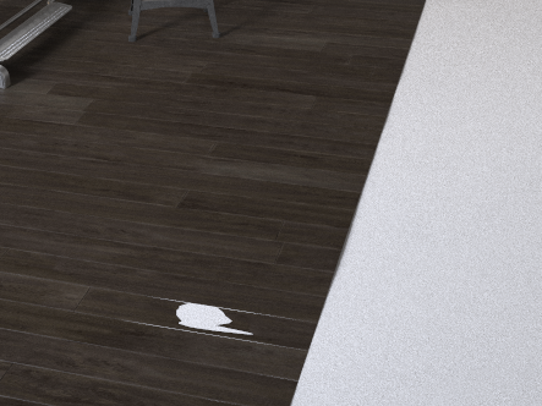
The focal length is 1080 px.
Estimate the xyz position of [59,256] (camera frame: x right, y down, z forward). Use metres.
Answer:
(-0.55, 0.14, 2.84)

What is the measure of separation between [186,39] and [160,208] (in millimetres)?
1376

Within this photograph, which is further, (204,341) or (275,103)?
(275,103)

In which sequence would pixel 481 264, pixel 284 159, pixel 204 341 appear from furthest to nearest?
pixel 284 159 → pixel 481 264 → pixel 204 341

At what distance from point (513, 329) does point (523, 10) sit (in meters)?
2.37

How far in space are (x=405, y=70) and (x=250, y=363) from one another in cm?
184

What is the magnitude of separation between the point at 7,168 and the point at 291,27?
5.16ft

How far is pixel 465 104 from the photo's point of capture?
12.3 feet

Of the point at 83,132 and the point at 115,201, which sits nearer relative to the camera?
the point at 115,201

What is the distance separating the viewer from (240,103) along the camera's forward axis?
3721 millimetres

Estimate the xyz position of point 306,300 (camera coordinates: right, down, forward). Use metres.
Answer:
(0.08, 0.23, 2.68)

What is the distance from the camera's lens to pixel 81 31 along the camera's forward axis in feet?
14.3

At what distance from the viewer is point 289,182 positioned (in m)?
3.21

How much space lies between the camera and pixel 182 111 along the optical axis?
3.65 metres

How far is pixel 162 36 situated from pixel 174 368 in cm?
214

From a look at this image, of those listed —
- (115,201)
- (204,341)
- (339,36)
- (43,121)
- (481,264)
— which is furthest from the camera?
(339,36)

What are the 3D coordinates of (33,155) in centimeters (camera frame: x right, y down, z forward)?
(-74, -14, 334)

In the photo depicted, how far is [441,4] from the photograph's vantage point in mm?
4696

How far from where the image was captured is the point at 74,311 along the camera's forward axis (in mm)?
2626

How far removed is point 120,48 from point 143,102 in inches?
21.6

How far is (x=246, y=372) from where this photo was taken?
244 centimetres

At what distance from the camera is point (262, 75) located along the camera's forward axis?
12.9ft

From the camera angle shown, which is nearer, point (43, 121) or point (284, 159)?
point (284, 159)
